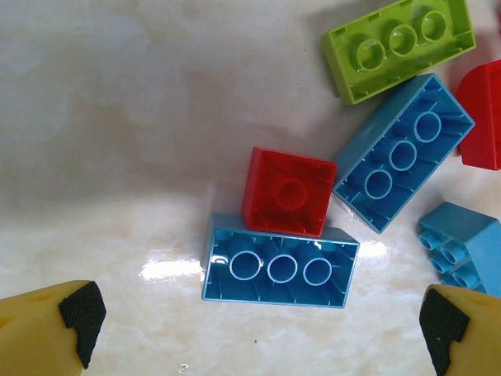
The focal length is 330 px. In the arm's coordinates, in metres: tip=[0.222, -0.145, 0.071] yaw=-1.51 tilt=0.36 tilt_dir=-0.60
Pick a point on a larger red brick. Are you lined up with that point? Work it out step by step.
Larger red brick: at (498, 116)
Going straight down, the gripper lands at: (238, 249)
Error right in the picture ≈ 0.117 m
Error up in the picture ≈ 0.054 m
Picture right, in the arm's axes = (cos(yaw), sin(yaw)) = (cos(-1.51), sin(-1.51)) = (0.061, -0.998)
Picture up, in the arm's axes = (-sin(yaw), cos(yaw)) = (0.998, 0.061)
Move = error right * picture right + error up * picture up = 0.117 * (0.061, -0.998) + 0.054 * (0.998, 0.061) = (0.061, -0.113) m
New position = tip + move = (0.222, -0.145) + (0.061, -0.113) = (0.283, -0.258) m
Length of the move = sqrt(0.061^2 + (-0.113)^2) = 0.128 m
Lined up (within 0.02 m)? 0.128 >= 0.02, so no
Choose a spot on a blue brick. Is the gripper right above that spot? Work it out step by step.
Blue brick: at (280, 264)
Going straight down, the gripper lands at: (238, 249)
Error right in the picture ≈ 0.019 m
Error up in the picture ≈ -0.010 m
Picture right, in the arm's axes = (cos(yaw), sin(yaw)) = (cos(-1.51), sin(-1.51)) = (0.061, -0.998)
Picture up, in the arm's axes = (-sin(yaw), cos(yaw)) = (0.998, 0.061)
Move = error right * picture right + error up * picture up = 0.019 * (0.061, -0.998) + (-0.010) * (0.998, 0.061) = (-0.009, -0.020) m
New position = tip + move = (0.222, -0.145) + (-0.009, -0.020) = (0.213, -0.165) m
Length of the move = sqrt((-0.009)^2 + (-0.020)^2) = 0.022 m
Lined up (within 0.02 m)? 0.022 >= 0.02, so no
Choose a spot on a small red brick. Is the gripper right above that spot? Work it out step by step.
Small red brick: at (288, 192)
Going straight down, the gripper lands at: (238, 249)
Error right in the picture ≈ 0.021 m
Error up in the picture ≈ 0.023 m
Picture right, in the arm's axes = (cos(yaw), sin(yaw)) = (cos(-1.51), sin(-1.51)) = (0.061, -0.998)
Picture up, in the arm's axes = (-sin(yaw), cos(yaw)) = (0.998, 0.061)
Move = error right * picture right + error up * picture up = 0.021 * (0.061, -0.998) + 0.023 * (0.998, 0.061) = (0.024, -0.020) m
New position = tip + move = (0.222, -0.145) + (0.024, -0.020) = (0.246, -0.165) m
Length of the move = sqrt(0.024^2 + (-0.020)^2) = 0.031 m
Lined up (within 0.02 m)? 0.031 >= 0.02, so no
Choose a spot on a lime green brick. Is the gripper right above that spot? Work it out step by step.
Lime green brick: at (401, 41)
Going straight down, the gripper lands at: (238, 249)
Error right in the picture ≈ 0.074 m
Error up in the picture ≈ 0.086 m
Picture right, in the arm's axes = (cos(yaw), sin(yaw)) = (cos(-1.51), sin(-1.51)) = (0.061, -0.998)
Picture up, in the arm's axes = (-sin(yaw), cos(yaw)) = (0.998, 0.061)
Move = error right * picture right + error up * picture up = 0.074 * (0.061, -0.998) + 0.086 * (0.998, 0.061) = (0.090, -0.069) m
New position = tip + move = (0.222, -0.145) + (0.090, -0.069) = (0.312, -0.214) m
Length of the move = sqrt(0.090^2 + (-0.069)^2) = 0.113 m
Lined up (within 0.02 m)? 0.113 >= 0.02, so no
